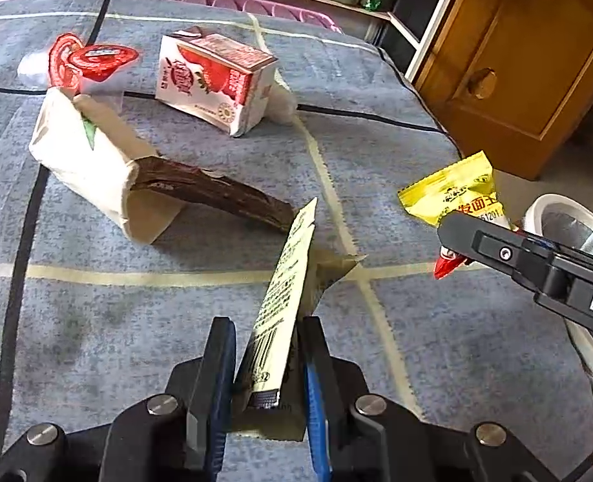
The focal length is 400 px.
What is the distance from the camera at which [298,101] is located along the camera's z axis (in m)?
0.30

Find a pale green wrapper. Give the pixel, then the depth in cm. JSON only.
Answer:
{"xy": [281, 310], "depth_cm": 11.5}

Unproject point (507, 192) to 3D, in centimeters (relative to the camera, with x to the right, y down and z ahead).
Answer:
(85.4, -18.7, 143.5)

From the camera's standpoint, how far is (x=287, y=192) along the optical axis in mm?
235

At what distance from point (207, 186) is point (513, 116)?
1.51 metres

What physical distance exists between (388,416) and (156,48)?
34.1cm

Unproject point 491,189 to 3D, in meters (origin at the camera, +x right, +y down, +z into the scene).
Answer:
(0.101, -0.025, 0.187)

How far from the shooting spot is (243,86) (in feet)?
0.74

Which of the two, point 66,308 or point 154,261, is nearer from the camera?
point 66,308

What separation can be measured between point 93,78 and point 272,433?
20.5 cm

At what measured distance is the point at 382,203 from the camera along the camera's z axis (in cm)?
25.4

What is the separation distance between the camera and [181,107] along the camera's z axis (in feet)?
0.83

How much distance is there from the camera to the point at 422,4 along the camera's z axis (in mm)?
1059

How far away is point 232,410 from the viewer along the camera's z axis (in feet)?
0.33

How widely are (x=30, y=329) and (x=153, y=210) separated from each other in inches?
3.12

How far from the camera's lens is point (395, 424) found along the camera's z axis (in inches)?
2.93

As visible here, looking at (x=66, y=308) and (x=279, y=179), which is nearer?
(x=66, y=308)

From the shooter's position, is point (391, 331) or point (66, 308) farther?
point (391, 331)
